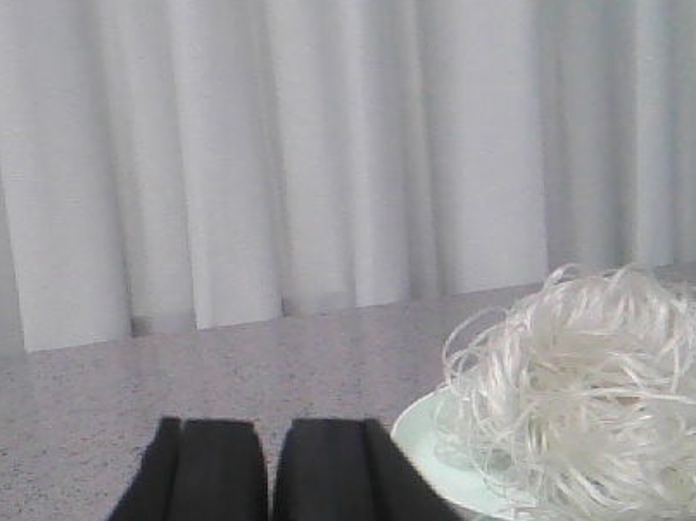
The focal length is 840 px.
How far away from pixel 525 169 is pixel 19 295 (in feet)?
1.498

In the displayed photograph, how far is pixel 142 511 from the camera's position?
0.087 metres

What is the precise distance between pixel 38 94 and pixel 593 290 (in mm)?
485

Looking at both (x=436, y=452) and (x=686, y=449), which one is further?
(x=436, y=452)

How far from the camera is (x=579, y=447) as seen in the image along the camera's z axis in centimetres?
33.9

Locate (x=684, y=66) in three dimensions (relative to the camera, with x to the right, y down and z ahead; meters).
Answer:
(0.304, -0.176, 0.811)

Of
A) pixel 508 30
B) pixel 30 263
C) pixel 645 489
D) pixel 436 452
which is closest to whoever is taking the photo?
pixel 645 489

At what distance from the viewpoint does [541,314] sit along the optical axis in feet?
1.262

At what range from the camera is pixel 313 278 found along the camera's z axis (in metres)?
0.780

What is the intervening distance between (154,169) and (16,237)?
0.426 ft

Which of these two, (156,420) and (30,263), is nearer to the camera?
(156,420)

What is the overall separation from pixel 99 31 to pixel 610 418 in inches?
20.96

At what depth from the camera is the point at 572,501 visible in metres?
0.324

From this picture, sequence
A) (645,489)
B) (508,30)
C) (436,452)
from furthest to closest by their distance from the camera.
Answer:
(508,30)
(436,452)
(645,489)

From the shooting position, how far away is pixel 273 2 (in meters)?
0.729

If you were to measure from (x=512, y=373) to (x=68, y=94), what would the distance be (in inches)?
18.34

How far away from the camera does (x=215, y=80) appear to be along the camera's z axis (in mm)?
701

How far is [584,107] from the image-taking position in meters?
0.808

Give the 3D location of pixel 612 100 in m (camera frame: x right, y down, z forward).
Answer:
(0.240, -0.145, 0.806)

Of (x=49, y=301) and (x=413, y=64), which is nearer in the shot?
(x=49, y=301)

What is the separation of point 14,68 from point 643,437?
549 mm

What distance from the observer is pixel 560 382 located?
0.366 metres

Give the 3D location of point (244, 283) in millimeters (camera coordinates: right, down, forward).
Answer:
(-91, 21, 741)
